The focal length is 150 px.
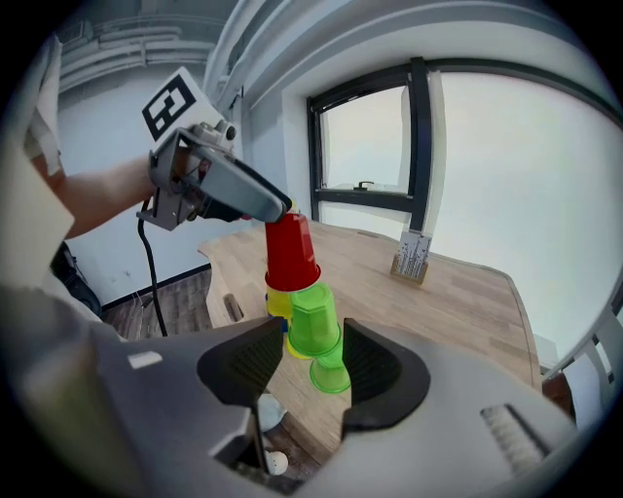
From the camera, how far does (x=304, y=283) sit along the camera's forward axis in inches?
6.13

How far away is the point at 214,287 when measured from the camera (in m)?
0.403

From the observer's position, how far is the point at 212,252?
638 mm

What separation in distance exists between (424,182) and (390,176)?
0.894ft

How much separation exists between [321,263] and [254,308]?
0.881 ft

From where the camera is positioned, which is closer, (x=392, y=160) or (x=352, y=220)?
(x=392, y=160)

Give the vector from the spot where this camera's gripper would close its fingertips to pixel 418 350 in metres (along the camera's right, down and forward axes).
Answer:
(0.052, -0.007, -0.058)

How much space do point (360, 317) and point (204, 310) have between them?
5.084 ft

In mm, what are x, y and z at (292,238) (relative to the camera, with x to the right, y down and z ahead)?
(-22, -8, 146)

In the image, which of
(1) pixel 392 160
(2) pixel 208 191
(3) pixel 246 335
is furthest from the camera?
(1) pixel 392 160

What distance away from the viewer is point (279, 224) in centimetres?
14.4

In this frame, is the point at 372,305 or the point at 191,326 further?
the point at 191,326

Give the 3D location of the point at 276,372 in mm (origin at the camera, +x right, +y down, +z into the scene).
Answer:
(-62, 210, 196)

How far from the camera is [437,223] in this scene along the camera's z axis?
727 mm

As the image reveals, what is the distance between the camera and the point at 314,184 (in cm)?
127.5

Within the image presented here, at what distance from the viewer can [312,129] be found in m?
1.071

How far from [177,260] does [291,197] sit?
66.97 inches

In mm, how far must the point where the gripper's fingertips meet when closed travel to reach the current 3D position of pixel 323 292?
54

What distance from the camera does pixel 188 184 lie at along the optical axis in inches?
4.62

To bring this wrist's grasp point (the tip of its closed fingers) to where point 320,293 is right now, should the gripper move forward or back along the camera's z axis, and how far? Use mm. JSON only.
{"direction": "forward", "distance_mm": 50}

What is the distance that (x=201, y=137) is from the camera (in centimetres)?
9.6

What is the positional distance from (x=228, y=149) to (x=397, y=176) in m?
1.008

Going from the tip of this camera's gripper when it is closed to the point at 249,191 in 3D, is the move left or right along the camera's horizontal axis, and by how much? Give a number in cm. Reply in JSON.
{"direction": "left", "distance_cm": 4.7}

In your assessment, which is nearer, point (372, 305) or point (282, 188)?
point (372, 305)

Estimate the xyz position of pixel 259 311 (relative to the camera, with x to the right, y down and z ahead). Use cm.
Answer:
(-13.1, 15.6, 32.1)

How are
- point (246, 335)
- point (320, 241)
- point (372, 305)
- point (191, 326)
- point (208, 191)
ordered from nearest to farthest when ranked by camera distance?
1. point (246, 335)
2. point (208, 191)
3. point (372, 305)
4. point (320, 241)
5. point (191, 326)

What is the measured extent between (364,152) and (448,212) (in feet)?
2.287
